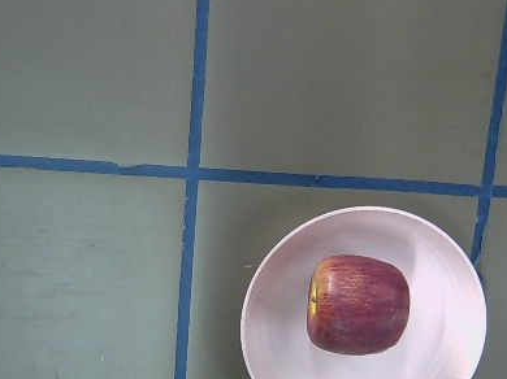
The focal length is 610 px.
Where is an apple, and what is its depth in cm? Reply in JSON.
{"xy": [358, 299], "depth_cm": 42.6}
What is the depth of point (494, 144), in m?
0.485
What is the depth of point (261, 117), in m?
0.479
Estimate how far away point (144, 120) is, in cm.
47.8
